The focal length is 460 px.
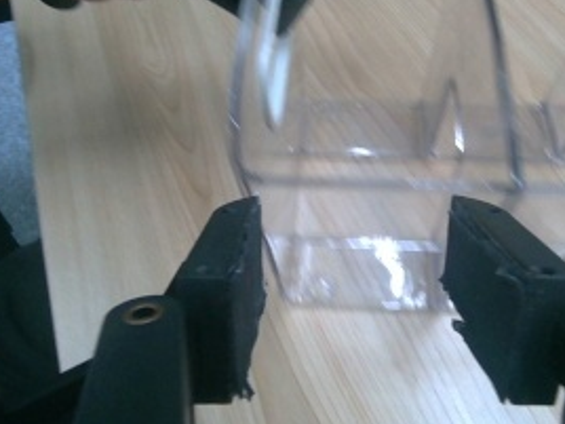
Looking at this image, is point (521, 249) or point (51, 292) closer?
point (521, 249)

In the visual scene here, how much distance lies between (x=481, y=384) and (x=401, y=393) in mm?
38

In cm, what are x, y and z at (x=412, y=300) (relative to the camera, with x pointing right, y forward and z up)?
(6.8, 23.6, -4.6)

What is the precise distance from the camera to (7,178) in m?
1.111

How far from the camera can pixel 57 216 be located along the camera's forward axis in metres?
0.288

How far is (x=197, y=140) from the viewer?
306 mm

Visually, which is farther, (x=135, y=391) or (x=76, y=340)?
(x=76, y=340)

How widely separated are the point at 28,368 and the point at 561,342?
0.350 m

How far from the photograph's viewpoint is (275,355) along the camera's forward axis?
0.231 meters

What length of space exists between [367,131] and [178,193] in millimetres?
126

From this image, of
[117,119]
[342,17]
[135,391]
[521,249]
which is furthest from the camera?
[342,17]

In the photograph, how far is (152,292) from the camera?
255 millimetres

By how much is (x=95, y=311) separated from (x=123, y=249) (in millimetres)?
37

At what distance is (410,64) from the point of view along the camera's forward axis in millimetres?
322

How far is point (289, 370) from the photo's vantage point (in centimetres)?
22.6

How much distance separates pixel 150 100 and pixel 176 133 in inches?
1.56

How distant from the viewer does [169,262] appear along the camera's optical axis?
0.263 m

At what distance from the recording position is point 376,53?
13.00 inches

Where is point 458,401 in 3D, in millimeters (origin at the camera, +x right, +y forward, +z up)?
(83, 210, -89)

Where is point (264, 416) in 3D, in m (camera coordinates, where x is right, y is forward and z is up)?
(-0.008, 0.217, -0.096)

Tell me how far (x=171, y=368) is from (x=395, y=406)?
0.182m

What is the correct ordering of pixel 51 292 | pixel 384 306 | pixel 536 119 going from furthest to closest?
1. pixel 536 119
2. pixel 51 292
3. pixel 384 306

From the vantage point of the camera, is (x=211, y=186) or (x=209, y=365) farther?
(x=211, y=186)
